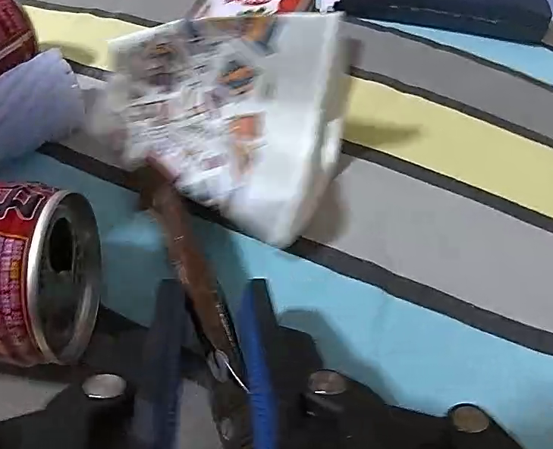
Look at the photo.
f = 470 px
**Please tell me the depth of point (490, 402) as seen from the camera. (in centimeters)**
~12.6cm

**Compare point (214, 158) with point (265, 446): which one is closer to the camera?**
point (265, 446)

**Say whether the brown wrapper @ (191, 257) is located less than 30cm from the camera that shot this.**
yep

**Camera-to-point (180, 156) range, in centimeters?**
~15.5cm

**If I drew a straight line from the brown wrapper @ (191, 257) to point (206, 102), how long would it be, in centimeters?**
~5.6cm

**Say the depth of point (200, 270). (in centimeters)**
~13.1cm

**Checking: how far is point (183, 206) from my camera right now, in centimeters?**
~14.8cm

